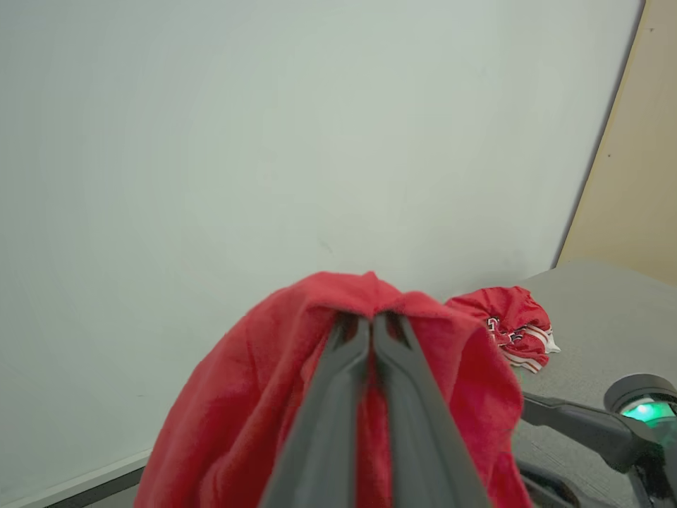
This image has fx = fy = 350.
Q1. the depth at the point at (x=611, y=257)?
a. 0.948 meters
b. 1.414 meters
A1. b

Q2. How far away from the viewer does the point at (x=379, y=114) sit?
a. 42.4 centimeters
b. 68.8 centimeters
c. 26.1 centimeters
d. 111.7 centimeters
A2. b

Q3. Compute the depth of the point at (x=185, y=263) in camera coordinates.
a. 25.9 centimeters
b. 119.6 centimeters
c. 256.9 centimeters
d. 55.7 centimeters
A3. d

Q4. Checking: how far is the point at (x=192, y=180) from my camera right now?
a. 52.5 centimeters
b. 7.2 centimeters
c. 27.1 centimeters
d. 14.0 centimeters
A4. a

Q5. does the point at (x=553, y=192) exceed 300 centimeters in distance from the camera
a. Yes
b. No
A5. b

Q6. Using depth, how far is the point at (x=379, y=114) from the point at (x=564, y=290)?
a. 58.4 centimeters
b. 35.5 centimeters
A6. a

